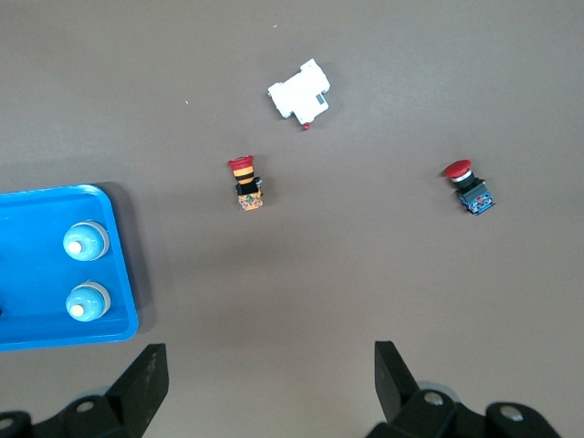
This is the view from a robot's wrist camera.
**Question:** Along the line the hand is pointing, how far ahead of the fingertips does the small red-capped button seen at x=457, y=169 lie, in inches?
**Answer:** 13.7 in

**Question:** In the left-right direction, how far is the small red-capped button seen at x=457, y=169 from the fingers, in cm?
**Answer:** right 24.7 cm

